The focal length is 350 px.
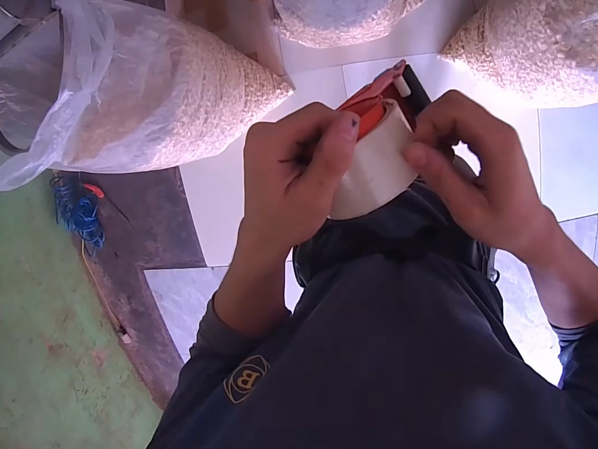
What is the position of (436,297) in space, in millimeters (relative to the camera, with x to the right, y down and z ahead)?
(135, 75, 329)

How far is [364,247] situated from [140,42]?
0.580m

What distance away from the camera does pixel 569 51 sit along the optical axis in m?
0.490

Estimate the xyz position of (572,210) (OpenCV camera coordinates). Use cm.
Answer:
(133.8, -2.9, 135.2)

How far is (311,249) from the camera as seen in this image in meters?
0.511

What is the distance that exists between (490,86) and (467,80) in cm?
9.9

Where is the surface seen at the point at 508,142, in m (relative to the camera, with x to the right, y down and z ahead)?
(0.133, -0.050, 0.190)

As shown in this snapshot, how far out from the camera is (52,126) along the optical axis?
0.405m

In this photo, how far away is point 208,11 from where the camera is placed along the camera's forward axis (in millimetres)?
1340

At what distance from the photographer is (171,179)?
5.599 feet

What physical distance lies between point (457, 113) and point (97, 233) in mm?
2231

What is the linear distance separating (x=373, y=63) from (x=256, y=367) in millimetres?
1269

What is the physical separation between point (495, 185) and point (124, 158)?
697mm

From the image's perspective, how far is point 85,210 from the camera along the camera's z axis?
191.0cm

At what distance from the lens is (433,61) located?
3.964 feet

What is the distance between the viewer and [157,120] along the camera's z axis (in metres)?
0.713

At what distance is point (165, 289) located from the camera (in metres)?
2.015
